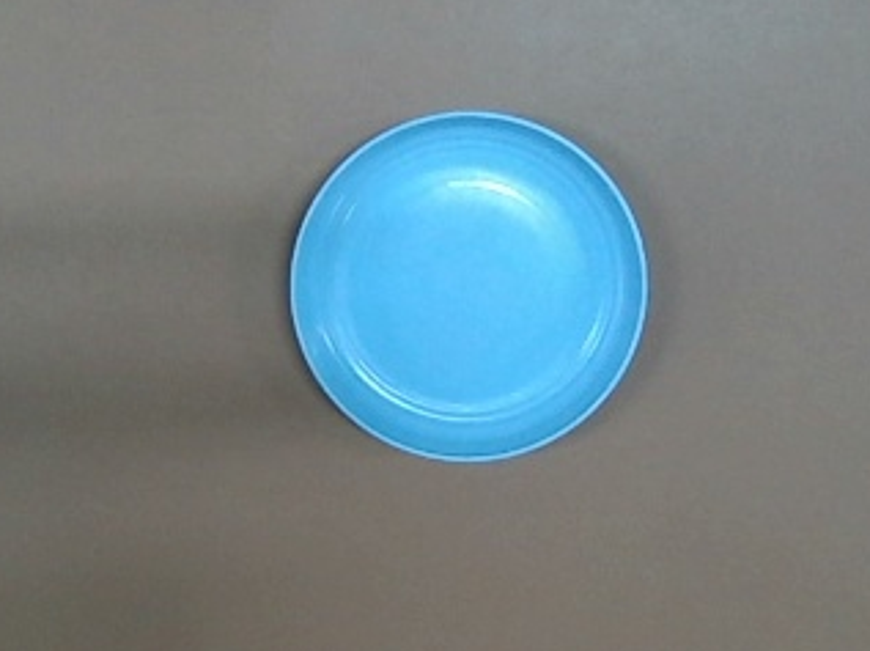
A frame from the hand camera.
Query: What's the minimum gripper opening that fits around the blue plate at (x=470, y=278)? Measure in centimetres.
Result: 19.7
